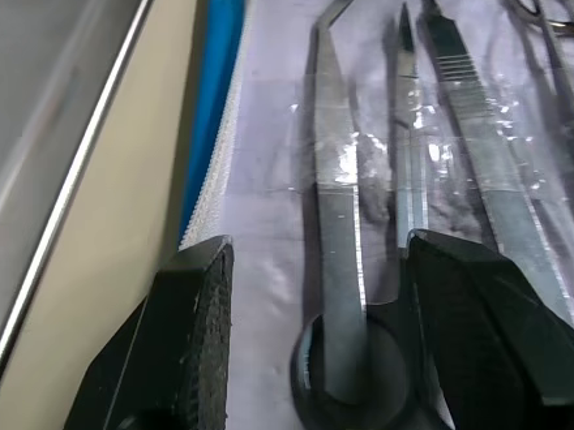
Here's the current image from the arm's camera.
Prompt: What's the z-distance of the point at x=271, y=24 from the camera, in mm? Digits only.
Response: 153

Prompt: Please compute the straight-line distance between the point at x=149, y=163 and the point at x=97, y=244. (in mm) Digits only.
Response: 25

Prompt: Ranking the point at x=358, y=360 and the point at x=459, y=149 by distance from the camera, which comes out farther?
Response: point at x=459, y=149

Prompt: Estimate, in the real 3D scene, the distance from the point at x=167, y=224 to the point at x=459, y=149. (in mm) Digits only.
Response: 73

Prompt: Camera distance of the point at x=97, y=244, in mm? Digits only.
Response: 121

Prompt: What's the camera's distance to the point at x=28, y=248, in mm? Digits only.
Response: 120

Prompt: Is the point at x=167, y=224 more than 50 millimetres from where the picture was taken? (Y/N)
Response: Y.

